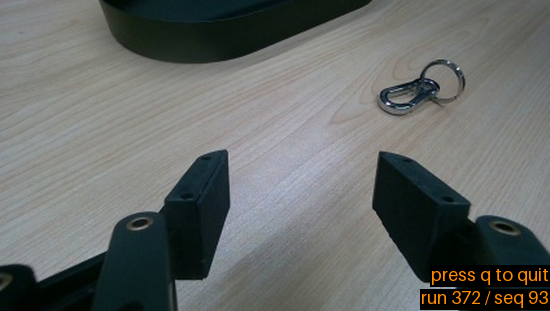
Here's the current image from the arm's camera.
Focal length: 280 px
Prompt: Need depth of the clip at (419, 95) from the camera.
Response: ~7.5 in

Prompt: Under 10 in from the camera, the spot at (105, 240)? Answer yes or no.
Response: Yes

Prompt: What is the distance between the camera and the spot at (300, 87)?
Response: ~7.8 in

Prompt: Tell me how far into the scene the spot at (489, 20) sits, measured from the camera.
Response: ~11.3 in

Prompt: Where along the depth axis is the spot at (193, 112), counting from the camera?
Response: ~7.0 in

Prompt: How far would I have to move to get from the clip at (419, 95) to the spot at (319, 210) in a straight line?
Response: ~4.5 in

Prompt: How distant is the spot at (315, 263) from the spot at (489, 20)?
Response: ~12.7 in

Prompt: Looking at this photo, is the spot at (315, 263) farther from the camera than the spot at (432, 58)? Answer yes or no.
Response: No

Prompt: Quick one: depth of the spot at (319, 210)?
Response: ~5.4 in

